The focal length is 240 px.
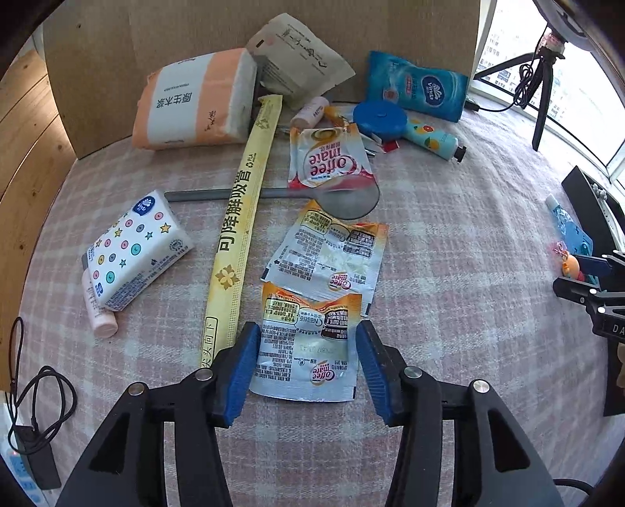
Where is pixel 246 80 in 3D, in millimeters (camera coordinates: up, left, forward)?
(153, 51, 151)

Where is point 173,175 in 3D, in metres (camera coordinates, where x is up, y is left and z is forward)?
(0.079, 0.119, 0.176)

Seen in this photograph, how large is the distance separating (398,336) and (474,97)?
42.6 cm

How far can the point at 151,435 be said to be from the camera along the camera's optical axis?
1.89 inches

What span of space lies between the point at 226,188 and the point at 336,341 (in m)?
0.132

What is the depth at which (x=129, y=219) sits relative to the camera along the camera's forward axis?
12.5cm

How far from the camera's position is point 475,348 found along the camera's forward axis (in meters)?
0.117

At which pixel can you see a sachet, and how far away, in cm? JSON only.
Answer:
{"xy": [305, 351], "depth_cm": 11.7}

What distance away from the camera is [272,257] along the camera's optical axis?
14.2 cm

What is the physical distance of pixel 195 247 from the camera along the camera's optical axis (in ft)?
0.483

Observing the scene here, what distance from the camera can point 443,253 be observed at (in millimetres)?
143

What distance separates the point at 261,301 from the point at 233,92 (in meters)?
0.155

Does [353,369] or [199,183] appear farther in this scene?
[199,183]

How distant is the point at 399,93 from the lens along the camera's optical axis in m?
0.192

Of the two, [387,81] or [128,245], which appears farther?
[387,81]

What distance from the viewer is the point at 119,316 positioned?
12.6 cm

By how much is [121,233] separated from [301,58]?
0.207 meters
